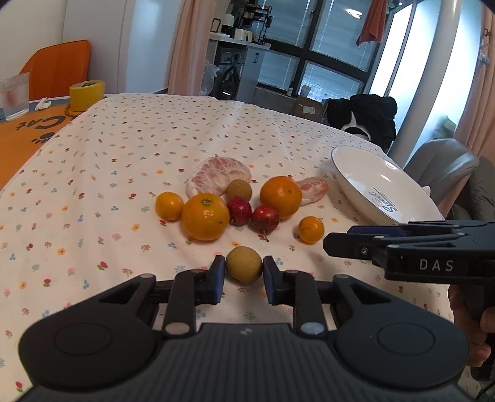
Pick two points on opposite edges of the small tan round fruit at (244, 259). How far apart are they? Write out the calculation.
Actual span ≈ 2.5 cm
Edges: (244, 246), (244, 283)
Span in the image = 283 - 246 = 37 px
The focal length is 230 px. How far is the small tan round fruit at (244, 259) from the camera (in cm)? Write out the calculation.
Depth = focal length * actual span / span in the image = 230 * 2.5 / 37 = 15.5 cm
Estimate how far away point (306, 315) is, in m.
0.07
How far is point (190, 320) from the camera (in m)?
0.06
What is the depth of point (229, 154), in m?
0.31
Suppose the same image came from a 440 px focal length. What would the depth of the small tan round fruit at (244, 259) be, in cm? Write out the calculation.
Depth = focal length * actual span / span in the image = 440 * 2.5 / 37 = 29.7 cm
